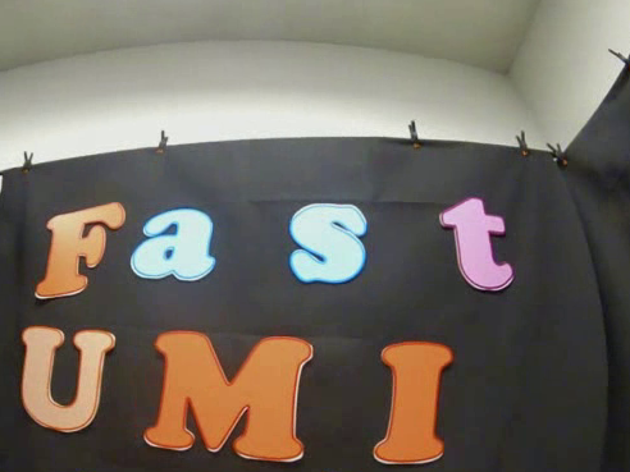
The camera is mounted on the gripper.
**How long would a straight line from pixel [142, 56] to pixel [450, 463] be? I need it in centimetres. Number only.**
274.2

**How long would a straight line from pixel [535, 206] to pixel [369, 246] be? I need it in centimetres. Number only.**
62.4

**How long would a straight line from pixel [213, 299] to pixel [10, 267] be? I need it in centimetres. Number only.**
76.0

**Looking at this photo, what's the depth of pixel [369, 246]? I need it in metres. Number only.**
1.108

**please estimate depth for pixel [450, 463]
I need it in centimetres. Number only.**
78.1

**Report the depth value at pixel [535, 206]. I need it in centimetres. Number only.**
124.3

